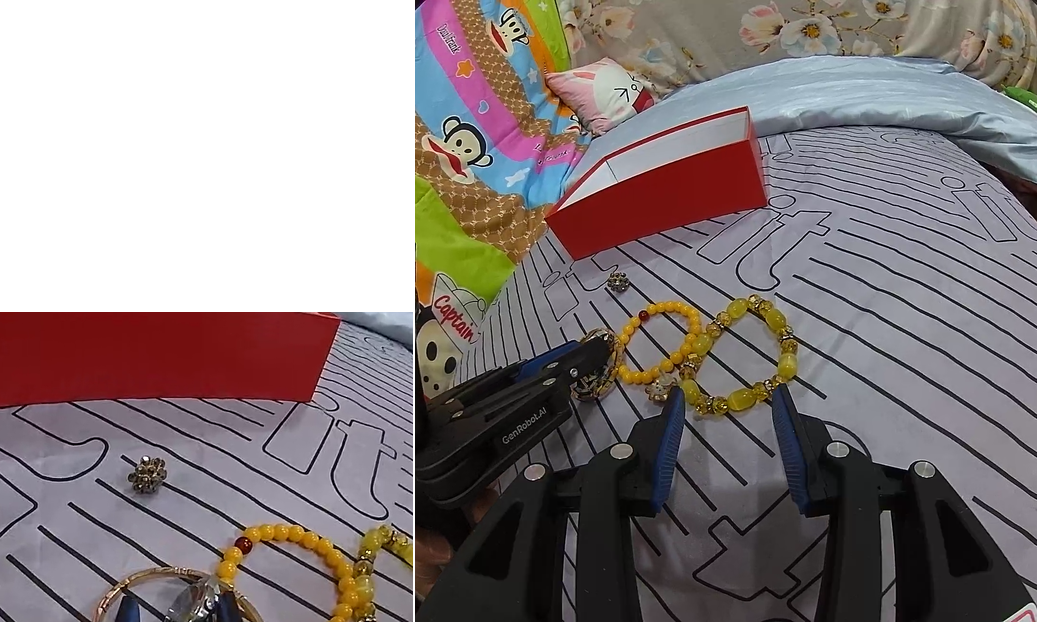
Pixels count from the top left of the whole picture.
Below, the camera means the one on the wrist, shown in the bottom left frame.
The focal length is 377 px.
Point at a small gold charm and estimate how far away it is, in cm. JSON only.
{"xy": [148, 475], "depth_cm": 16.1}
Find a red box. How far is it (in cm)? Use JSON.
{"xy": [139, 355], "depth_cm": 19.2}
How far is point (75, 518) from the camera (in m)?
0.153
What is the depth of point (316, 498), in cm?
18.2
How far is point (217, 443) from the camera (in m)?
0.197
